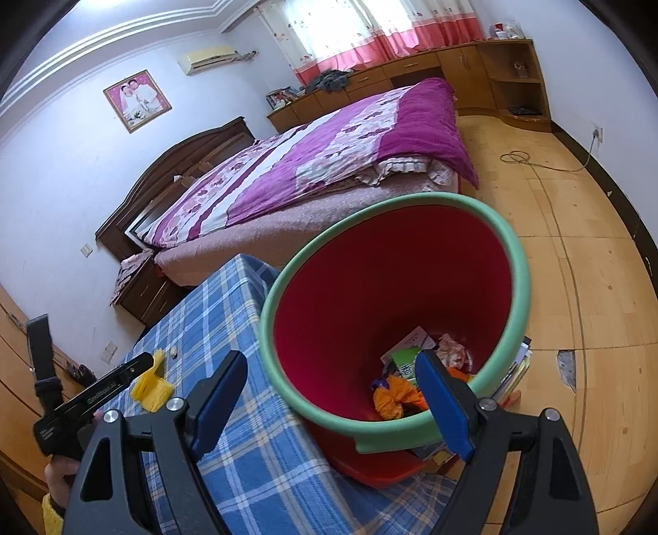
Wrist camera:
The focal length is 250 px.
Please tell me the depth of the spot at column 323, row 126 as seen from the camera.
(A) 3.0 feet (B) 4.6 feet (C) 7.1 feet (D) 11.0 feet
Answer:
(B) 4.6 feet
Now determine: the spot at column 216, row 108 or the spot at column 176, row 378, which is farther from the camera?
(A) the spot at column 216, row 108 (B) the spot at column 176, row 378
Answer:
(A) the spot at column 216, row 108
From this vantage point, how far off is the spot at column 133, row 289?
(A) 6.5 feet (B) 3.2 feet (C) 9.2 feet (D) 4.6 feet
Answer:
(D) 4.6 feet
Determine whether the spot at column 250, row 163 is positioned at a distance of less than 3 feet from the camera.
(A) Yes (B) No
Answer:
(B) No
